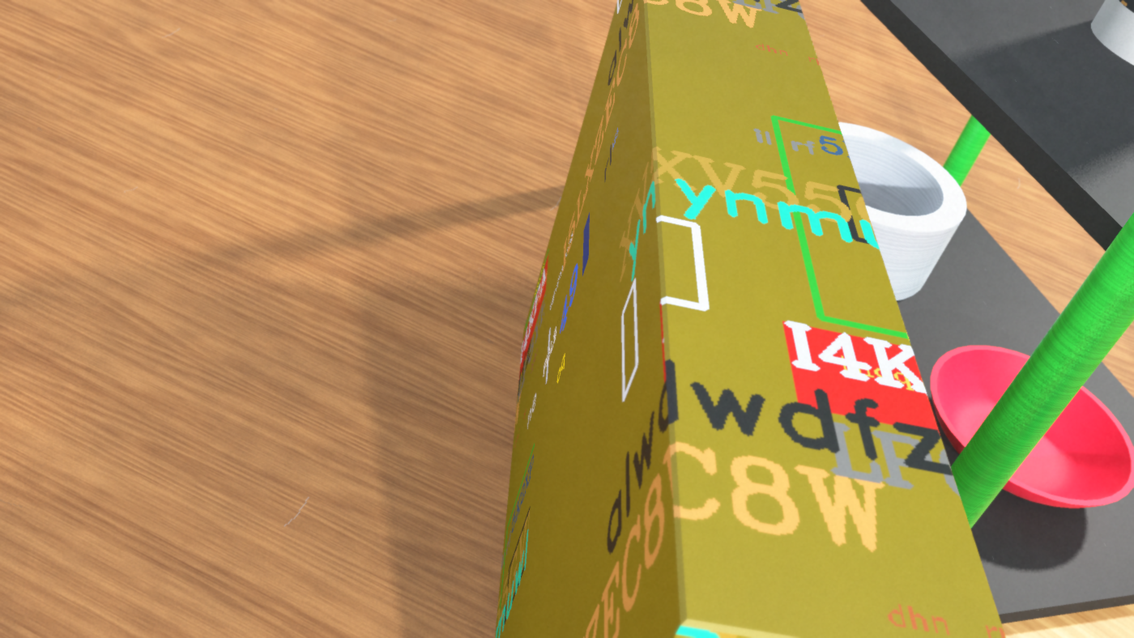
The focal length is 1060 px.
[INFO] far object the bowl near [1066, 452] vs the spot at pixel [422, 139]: the spot at pixel [422, 139]
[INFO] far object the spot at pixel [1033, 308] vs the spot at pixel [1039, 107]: the spot at pixel [1033, 308]
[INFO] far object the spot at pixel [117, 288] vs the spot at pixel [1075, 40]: the spot at pixel [117, 288]
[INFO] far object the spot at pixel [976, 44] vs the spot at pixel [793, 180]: the spot at pixel [976, 44]
